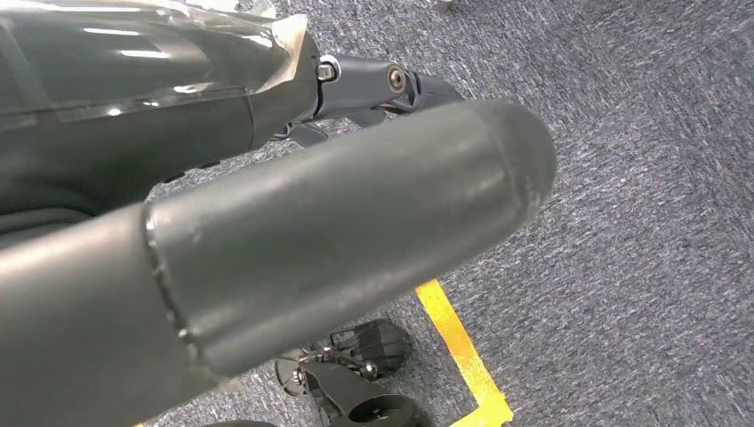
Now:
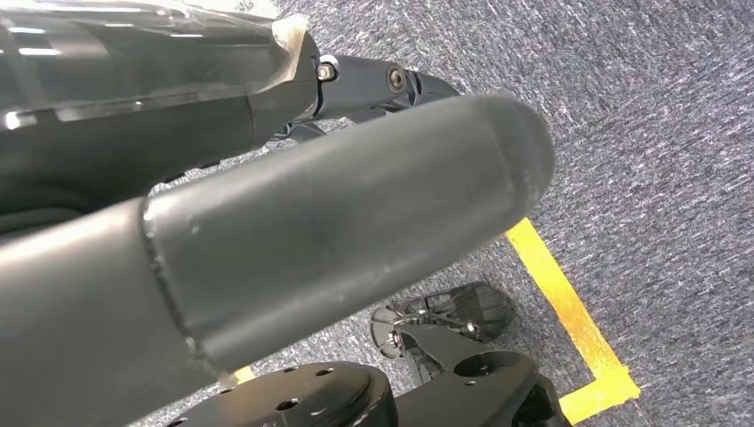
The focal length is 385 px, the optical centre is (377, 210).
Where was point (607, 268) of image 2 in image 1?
[490, 307]
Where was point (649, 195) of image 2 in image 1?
[522, 245]
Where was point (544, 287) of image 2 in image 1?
[438, 324]
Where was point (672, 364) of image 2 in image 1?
[537, 389]
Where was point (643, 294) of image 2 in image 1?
[517, 330]
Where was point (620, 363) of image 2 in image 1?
[498, 390]
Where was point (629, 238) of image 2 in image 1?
[507, 281]
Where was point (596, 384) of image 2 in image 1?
[479, 411]
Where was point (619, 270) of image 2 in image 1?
[499, 309]
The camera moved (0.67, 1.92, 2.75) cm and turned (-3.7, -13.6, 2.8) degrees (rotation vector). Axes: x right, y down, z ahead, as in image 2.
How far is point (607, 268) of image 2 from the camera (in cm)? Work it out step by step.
Same point in image 1: (490, 307)
Lens distortion: small
Without the rotation = (490, 307) rotated by (3.7, 13.6, -2.8) degrees = (601, 281)
Disparity in y = 281 − 268 = 13 px
Pixels from centre = 281 − 210 = 71 px
Depth = (focal length × move down − pixels from centre × move ahead) ÷ disparity = (385 × 1.92 − 71 × 2.75) ÷ 13 = (739.2 − 195.25) ÷ 13 = 543.95 ÷ 13 = 41.8 cm
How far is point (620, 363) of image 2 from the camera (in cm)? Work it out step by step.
Same point in image 1: (498, 390)
Lens distortion: small
Without the rotation = (498, 390) rotated by (3.7, 13.6, -2.8) degrees = (613, 370)
Disparity in x = 613 − 620 = -7 px, too small to triangulate
Estimated depth ≈ 41.7 cm
